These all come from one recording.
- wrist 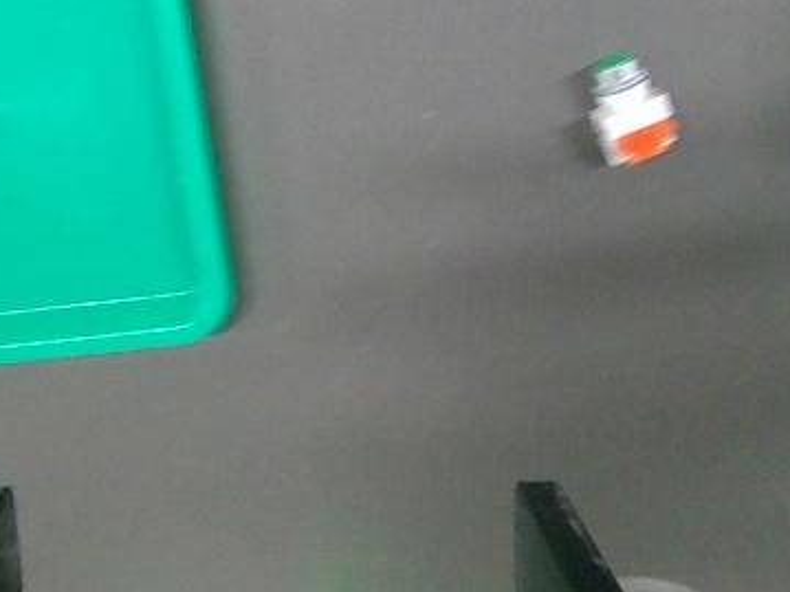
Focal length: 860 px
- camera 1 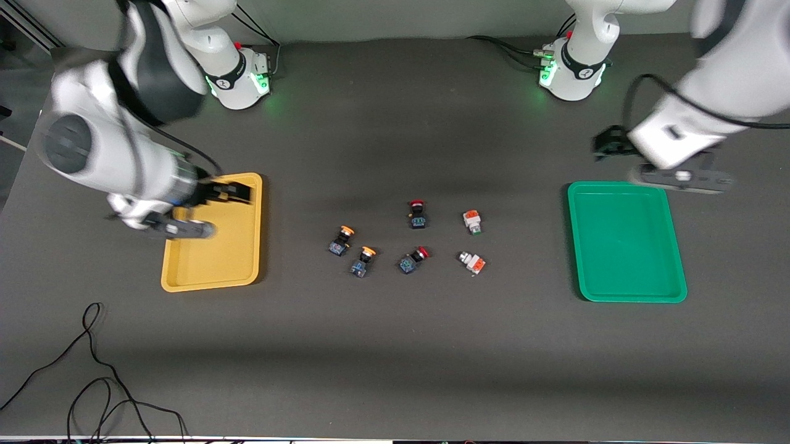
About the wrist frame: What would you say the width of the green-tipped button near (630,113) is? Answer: approx. 1.8 in
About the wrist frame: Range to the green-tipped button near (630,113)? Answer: approx. 20.1 in
